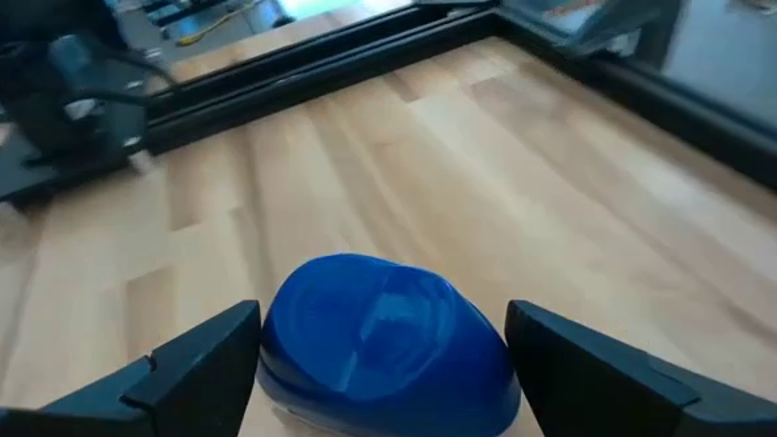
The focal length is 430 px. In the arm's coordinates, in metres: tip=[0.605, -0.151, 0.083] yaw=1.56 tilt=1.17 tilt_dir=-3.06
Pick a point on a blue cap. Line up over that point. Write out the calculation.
Blue cap: pixel (384, 364)
Where the gripper would land: (389, 316)
Offset right in the picture ≈ -0.001 m
Offset up in the picture ≈ -0.018 m
Picture right, in the arm's axes = (cos(yaw), sin(yaw)) = (cos(1.56), sin(1.56)) = (0.011, 1.000)
Picture up, in the arm's axes = (-sin(yaw), cos(yaw)) = (-1.000, 0.011)
Move = offset right × picture right + offset up × picture up = -0.001 × (0.011, 1.000) + (-0.018) × (-1.000, 0.011) = (0.018, -0.001) m
Target = tip + move = (0.605, -0.151) + (0.018, -0.001) = (0.623, -0.152) m
Distance to move = √(0.018² + (-0.001)²) = 0.018 m
Lined up already (within 0.02 m)? 0.018 < 0.02, so yes
